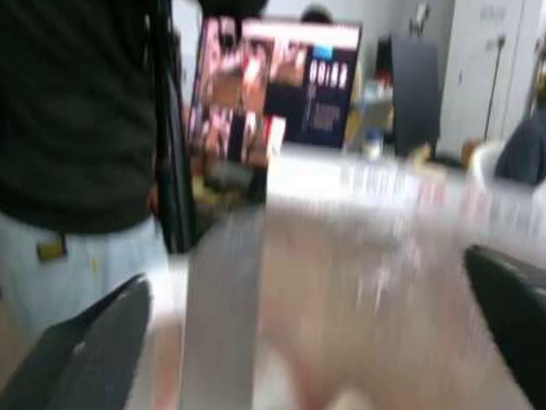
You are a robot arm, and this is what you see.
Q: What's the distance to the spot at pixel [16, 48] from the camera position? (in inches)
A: Around 26.8 in.
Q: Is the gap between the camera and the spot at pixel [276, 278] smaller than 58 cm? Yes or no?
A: Yes.
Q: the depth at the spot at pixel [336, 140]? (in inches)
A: Around 60.7 in.
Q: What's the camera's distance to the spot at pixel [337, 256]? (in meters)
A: Around 0.362 m.
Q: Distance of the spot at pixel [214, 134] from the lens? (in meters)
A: Around 1.665 m.
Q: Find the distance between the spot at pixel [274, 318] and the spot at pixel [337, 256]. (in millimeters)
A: Around 70 mm.
